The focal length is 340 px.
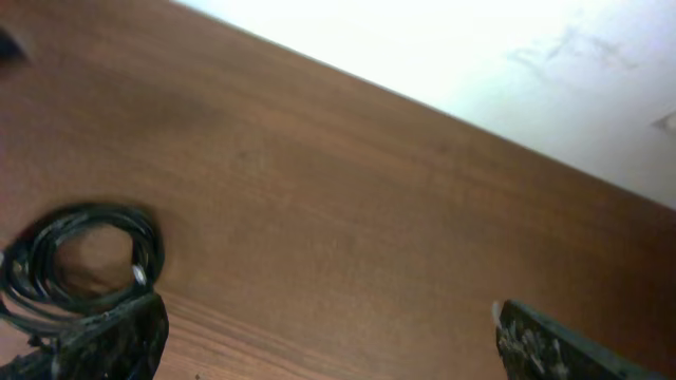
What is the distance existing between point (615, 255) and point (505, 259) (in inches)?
8.02

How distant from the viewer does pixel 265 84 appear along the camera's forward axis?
490 mm

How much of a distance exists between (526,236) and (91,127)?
59.3cm

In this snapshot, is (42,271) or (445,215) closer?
(42,271)

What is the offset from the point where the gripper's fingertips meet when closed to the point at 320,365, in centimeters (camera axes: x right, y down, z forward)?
(-1.5, 15.2, 26.7)

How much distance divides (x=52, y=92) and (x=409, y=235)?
475 mm

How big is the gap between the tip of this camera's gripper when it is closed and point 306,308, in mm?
305

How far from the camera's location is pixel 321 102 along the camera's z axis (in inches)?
19.75

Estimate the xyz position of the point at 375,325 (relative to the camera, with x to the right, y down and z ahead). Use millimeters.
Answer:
(47, 157, 393)

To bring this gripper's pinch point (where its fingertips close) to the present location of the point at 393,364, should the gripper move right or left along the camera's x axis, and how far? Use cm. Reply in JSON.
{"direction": "right", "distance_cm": 6.5}

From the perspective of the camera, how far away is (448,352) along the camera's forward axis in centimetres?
40.1

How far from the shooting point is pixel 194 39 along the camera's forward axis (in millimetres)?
491

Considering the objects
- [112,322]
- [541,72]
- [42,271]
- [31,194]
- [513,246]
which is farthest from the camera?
[513,246]

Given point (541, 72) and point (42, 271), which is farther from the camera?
point (541, 72)

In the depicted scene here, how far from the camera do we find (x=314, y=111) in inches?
19.38

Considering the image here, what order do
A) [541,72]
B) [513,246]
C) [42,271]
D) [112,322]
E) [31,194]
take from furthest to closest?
[513,246] → [541,72] → [31,194] → [42,271] → [112,322]

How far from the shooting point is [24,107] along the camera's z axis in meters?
0.394

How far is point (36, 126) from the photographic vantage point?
0.389 metres

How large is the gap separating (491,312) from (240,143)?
0.389m

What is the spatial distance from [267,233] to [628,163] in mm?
567

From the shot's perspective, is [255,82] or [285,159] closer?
[285,159]

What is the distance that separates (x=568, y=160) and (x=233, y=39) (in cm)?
57.2

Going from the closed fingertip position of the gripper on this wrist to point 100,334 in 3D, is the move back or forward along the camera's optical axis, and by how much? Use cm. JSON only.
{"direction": "back", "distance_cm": 2.5}

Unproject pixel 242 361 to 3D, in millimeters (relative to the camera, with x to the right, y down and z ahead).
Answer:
(-94, 175, 346)

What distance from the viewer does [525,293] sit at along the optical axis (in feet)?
1.502

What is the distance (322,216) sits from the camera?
0.431 metres

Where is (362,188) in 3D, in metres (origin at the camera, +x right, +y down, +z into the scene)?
(0.037, -0.001, 0.461)
